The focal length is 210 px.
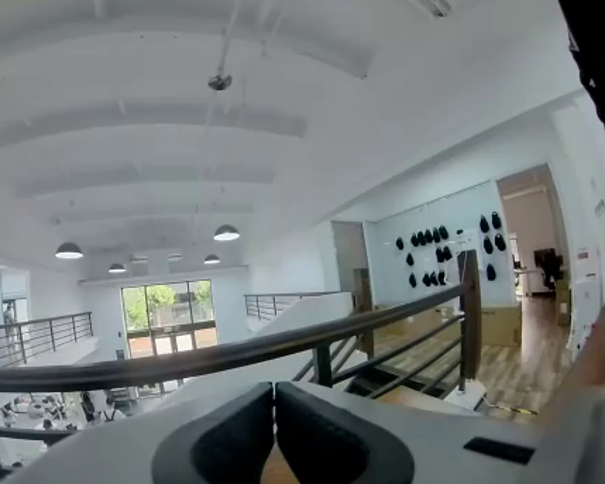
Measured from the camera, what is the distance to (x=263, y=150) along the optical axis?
3.797 m

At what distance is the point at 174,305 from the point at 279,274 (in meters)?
3.466

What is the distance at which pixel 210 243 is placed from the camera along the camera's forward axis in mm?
6114

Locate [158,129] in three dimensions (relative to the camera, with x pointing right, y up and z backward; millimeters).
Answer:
(-2009, 1744, -2596)

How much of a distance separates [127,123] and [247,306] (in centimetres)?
559.1

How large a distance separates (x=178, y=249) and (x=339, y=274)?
4631mm

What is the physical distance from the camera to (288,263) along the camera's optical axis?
15.268ft

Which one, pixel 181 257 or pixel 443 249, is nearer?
pixel 443 249

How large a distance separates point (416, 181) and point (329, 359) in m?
3.248

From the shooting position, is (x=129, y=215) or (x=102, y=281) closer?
(x=129, y=215)

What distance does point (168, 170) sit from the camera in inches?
140.27

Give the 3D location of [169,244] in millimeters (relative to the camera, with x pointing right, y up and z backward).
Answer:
(-3820, 24, -5495)

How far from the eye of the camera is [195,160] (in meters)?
3.560

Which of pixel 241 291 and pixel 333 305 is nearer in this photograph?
pixel 333 305

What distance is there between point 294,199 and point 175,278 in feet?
13.969

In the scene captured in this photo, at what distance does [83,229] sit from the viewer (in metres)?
3.744

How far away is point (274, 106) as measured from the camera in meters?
2.906

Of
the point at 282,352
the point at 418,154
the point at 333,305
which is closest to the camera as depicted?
the point at 282,352

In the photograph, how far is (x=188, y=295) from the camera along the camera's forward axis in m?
5.688

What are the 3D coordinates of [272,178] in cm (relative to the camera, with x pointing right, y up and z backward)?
(-61.6, 138.3, -458.6)

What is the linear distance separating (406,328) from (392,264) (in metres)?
1.315

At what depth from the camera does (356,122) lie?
8.700ft

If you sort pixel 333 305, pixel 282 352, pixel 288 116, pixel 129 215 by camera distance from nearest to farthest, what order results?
pixel 282 352
pixel 333 305
pixel 288 116
pixel 129 215
